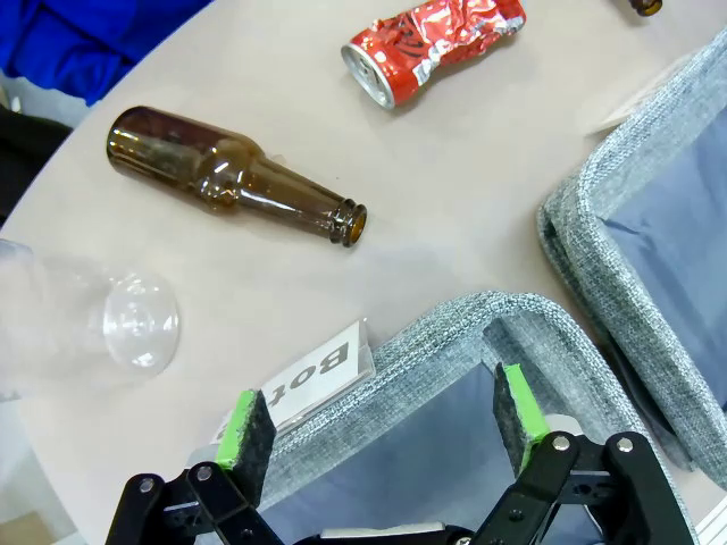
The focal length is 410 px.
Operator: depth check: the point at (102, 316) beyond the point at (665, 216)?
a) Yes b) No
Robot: a
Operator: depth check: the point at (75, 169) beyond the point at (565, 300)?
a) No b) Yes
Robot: b
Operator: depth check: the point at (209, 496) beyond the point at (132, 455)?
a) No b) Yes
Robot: a
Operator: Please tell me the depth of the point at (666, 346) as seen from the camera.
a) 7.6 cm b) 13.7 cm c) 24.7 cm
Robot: b
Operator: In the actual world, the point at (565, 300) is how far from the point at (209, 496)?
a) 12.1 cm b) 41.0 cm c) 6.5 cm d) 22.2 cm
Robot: d
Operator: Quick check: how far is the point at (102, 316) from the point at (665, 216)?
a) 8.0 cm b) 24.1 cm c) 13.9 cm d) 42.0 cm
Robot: d
